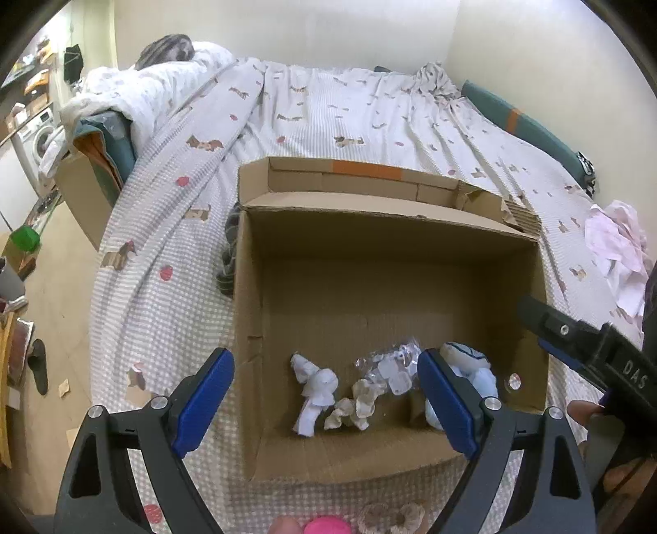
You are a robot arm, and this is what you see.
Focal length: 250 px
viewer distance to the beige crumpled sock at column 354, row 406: 20.2 centimeters
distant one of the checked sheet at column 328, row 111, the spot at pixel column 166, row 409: the checked sheet at column 328, row 111
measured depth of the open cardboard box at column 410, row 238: 20.4 centimeters
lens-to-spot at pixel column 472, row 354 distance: 22.1 centimeters
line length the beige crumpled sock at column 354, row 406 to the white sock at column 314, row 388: 3.9 centimeters
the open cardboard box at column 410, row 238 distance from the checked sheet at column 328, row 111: 62.7 centimeters
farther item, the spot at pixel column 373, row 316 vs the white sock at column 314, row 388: the spot at pixel column 373, row 316
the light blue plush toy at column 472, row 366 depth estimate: 21.3 centimeters
